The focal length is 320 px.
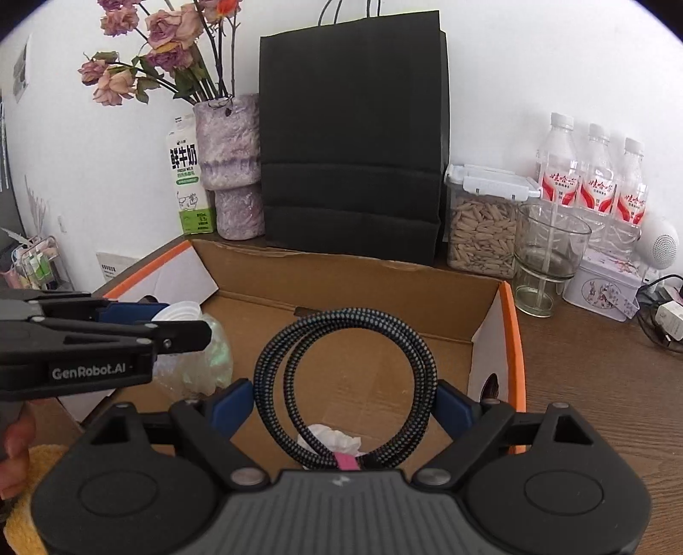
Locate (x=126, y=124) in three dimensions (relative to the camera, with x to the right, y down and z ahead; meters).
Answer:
(-0.582, -0.495, 0.601)

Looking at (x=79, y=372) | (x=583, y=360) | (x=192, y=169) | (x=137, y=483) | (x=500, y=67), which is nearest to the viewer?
(x=137, y=483)

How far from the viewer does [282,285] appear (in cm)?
32.0

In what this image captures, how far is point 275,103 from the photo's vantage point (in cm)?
36.1

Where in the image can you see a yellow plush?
[26,504]

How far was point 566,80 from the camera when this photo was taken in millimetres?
270

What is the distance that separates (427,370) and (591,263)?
318 mm

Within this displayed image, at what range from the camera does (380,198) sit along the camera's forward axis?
1.239 feet

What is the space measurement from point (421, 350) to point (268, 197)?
39.1cm

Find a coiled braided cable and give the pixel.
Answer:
[346, 384]

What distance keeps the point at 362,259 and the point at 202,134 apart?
355 mm

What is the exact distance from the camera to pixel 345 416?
0.222 meters

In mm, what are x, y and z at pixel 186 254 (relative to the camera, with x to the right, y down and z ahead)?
(-176, -61, 325)

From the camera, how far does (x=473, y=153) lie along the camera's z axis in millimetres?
397

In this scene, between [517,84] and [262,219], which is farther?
[262,219]

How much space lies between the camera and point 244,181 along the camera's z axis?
0.444 metres

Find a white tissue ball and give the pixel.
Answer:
[329, 438]

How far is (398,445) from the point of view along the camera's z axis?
120 mm

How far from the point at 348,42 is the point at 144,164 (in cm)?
64.4

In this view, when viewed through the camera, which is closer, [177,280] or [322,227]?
[177,280]

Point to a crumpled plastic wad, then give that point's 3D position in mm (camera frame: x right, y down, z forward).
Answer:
[201, 363], at (-101, 39, 209)
